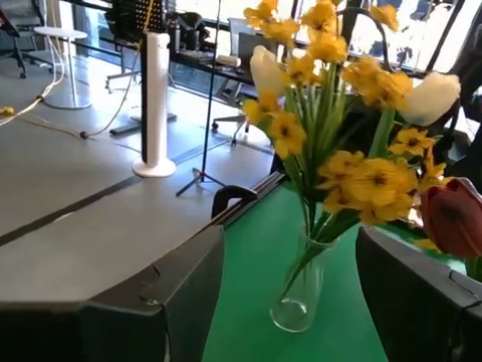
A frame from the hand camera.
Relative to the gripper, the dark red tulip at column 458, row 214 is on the right.
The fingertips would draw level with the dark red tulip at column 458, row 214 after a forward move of six centimetres.
